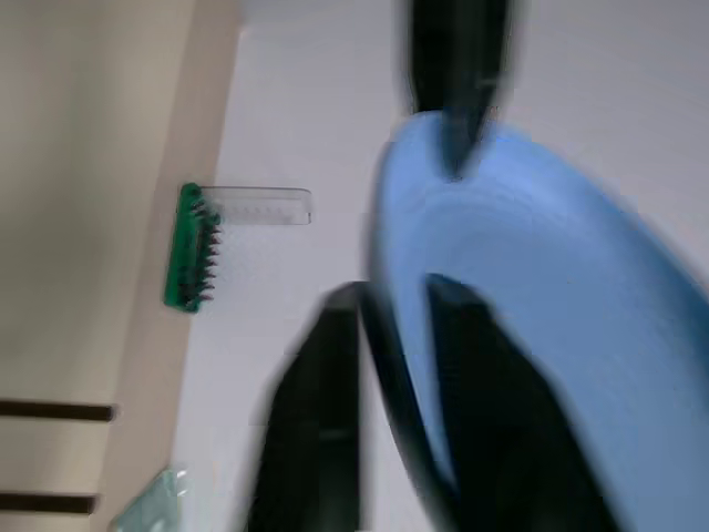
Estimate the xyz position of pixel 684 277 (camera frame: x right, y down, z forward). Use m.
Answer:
(0.144, 0.005, 0.185)

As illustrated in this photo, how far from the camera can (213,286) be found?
62.7 cm

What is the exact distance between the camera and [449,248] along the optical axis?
0.464 feet

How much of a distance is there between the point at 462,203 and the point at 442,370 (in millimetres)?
92

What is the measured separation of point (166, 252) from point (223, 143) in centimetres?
26.7

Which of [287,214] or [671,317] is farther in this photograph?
[287,214]

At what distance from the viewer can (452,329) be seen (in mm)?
80

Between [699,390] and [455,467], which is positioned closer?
[455,467]

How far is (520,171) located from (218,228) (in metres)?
0.54

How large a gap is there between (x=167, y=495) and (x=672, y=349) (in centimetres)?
55.7

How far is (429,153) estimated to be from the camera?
143 mm

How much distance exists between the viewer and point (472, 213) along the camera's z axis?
15.8 cm

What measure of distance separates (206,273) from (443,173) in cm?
50.1

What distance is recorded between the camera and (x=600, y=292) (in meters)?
0.18

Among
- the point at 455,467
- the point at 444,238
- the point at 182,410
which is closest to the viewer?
the point at 455,467

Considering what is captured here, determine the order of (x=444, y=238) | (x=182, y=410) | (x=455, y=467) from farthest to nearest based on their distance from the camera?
1. (x=182, y=410)
2. (x=444, y=238)
3. (x=455, y=467)

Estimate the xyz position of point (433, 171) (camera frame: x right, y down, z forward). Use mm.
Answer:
(28, -32, 145)

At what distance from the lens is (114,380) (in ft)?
1.27

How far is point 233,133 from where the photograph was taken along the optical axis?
70.0 centimetres

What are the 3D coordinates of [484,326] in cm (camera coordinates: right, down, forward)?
(2.5, 1.1, 7.9)

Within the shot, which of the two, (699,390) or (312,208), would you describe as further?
(312,208)

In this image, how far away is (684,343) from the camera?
172 mm
